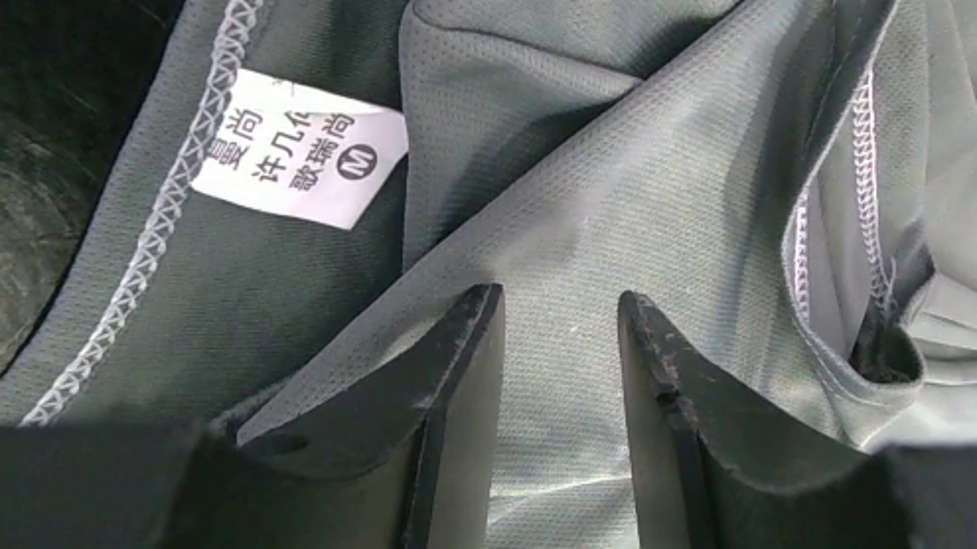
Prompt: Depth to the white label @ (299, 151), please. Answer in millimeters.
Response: 124 millimeters

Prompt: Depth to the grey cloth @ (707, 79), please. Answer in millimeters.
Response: 150 millimeters

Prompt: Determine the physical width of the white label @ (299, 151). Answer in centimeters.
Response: 2.9 centimeters

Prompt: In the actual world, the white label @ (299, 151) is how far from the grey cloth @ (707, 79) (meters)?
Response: 0.076 meters

